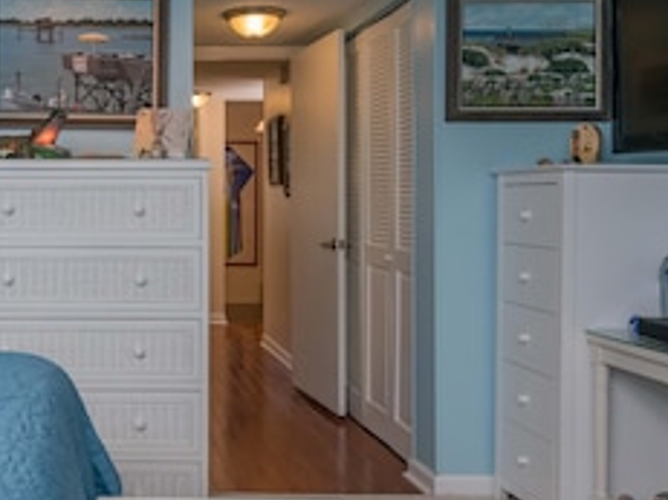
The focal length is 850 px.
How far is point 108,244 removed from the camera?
110 inches

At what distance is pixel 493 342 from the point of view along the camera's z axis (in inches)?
145

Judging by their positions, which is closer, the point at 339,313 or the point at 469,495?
the point at 469,495

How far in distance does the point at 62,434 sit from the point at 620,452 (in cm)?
224

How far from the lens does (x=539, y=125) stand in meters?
3.70

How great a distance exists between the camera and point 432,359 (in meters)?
3.67

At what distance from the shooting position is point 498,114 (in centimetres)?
363

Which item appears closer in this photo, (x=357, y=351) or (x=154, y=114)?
(x=154, y=114)

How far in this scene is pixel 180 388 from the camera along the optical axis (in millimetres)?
2861

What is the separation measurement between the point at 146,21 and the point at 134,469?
171 centimetres

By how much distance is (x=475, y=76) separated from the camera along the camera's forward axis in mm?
3593

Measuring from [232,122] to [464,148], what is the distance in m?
6.05

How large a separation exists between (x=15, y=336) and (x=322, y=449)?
187 centimetres

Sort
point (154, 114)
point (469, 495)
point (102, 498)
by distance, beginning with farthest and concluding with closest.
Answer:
point (469, 495) → point (154, 114) → point (102, 498)

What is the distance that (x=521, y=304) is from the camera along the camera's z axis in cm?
345

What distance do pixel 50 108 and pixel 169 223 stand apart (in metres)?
0.80

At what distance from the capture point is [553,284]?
3209mm

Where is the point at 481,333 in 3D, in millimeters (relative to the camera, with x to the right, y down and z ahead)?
(545, 326, 3681)

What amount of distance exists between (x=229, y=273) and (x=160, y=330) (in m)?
6.38

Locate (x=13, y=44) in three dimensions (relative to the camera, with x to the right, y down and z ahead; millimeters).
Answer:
(-1262, -815, 3139)

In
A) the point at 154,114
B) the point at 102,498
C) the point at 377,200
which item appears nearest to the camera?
the point at 102,498

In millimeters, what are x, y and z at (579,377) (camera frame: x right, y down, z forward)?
(772, 414, 3158)

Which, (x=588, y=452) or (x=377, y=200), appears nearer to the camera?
(x=588, y=452)
